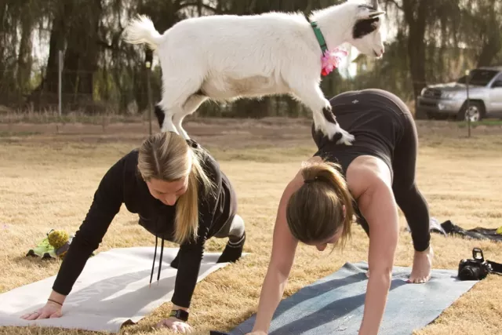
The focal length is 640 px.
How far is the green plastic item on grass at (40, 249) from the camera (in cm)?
345.3
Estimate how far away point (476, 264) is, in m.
3.119
